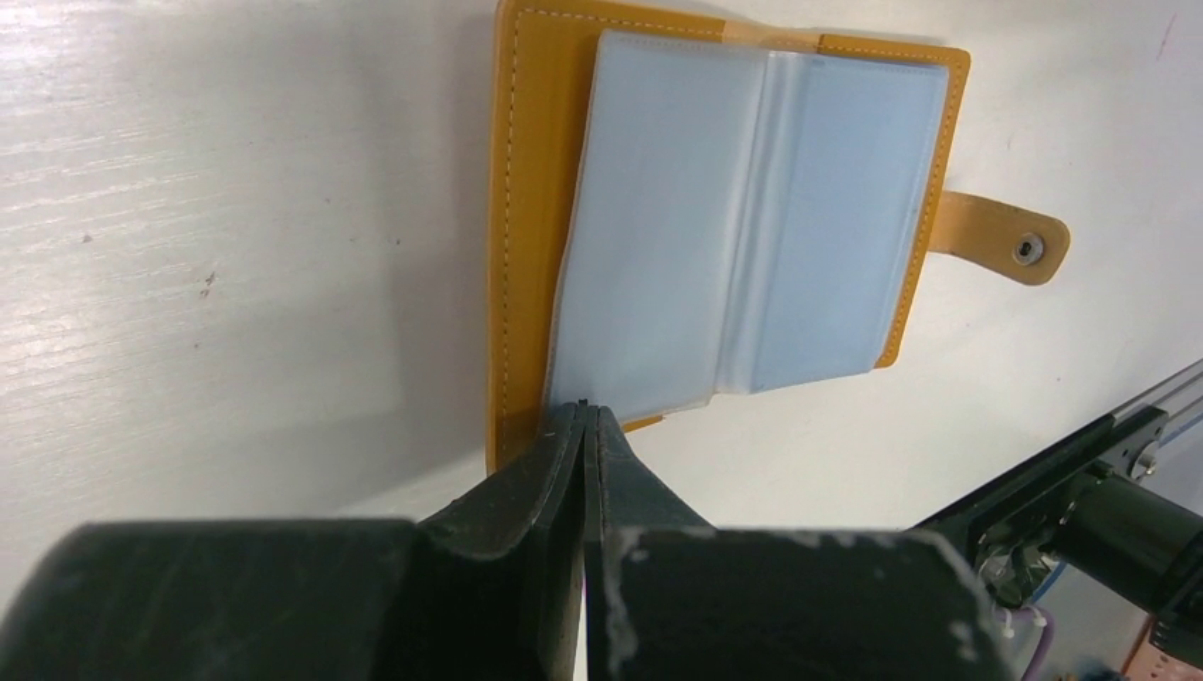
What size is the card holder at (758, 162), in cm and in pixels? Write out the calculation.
Actual span ≈ 8.8 cm
Opposite edges: (729, 390), (769, 51)
Apparent span = √((769 − 729)² + (390 − 51)²) = 341 px
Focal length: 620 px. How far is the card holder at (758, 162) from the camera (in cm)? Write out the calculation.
Distance from the camera = focal length × actual span ÷ apparent span = 620 × 8.8 ÷ 341 = 16.0 cm
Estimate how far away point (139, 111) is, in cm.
10.3
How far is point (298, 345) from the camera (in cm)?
13.0
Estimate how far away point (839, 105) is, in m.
0.157
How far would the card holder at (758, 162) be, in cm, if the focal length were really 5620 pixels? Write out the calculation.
Distance from the camera = focal length × actual span ÷ apparent span = 5620 × 8.8 ÷ 341 = 145.0 cm
